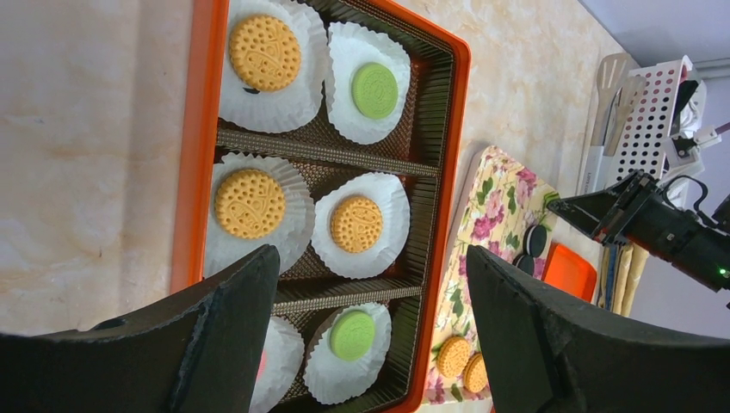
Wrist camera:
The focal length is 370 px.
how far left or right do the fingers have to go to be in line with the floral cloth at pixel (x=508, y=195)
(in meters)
Estimate: 0.172 m to the right.
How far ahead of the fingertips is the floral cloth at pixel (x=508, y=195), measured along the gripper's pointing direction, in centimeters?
Around 23.1 cm forward.
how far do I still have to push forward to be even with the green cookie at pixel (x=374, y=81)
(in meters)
About 0.195 m.
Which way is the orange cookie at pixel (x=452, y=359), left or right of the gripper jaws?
Right, that's it.
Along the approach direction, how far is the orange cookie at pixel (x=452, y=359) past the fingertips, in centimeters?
6.0 cm or so.
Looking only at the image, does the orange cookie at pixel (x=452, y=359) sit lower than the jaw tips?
Yes.
